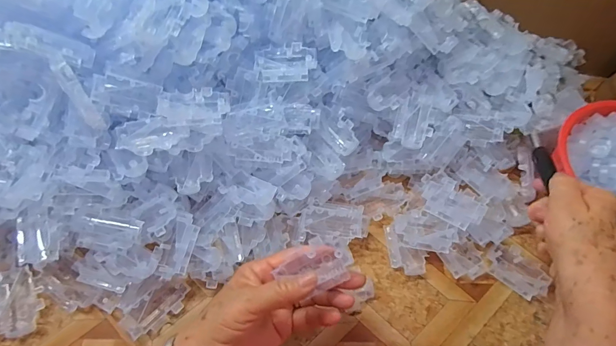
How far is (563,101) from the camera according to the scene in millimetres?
493

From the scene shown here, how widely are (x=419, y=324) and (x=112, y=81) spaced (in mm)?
401

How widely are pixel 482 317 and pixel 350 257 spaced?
197 millimetres

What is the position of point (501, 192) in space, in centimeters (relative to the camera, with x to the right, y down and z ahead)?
(23.6, 2.4, 43.4)

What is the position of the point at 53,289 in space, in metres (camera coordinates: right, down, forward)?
(-0.271, 0.125, 0.374)

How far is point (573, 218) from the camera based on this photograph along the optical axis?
0.30 meters

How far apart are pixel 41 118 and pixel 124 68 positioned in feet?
0.31

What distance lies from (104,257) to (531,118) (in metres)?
0.50

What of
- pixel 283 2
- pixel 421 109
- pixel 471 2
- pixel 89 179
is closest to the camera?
pixel 89 179

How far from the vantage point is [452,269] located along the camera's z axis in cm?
40.2

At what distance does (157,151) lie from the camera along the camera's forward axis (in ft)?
1.24

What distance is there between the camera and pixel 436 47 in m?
0.43

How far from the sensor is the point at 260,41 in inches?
16.39

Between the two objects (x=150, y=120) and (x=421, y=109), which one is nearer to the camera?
(x=150, y=120)

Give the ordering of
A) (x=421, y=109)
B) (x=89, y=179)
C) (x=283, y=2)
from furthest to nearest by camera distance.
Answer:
1. (x=421, y=109)
2. (x=283, y=2)
3. (x=89, y=179)

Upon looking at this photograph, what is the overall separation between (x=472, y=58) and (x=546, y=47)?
14.5cm

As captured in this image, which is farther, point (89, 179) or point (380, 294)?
point (380, 294)

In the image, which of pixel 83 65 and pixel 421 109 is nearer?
pixel 83 65

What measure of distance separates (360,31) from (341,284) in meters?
0.28

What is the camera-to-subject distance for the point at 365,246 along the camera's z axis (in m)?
0.42

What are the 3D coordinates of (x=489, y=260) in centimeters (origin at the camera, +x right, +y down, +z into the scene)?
(21.0, 10.2, 41.0)

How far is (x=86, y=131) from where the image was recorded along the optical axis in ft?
1.16

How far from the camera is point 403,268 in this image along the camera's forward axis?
40.1 cm
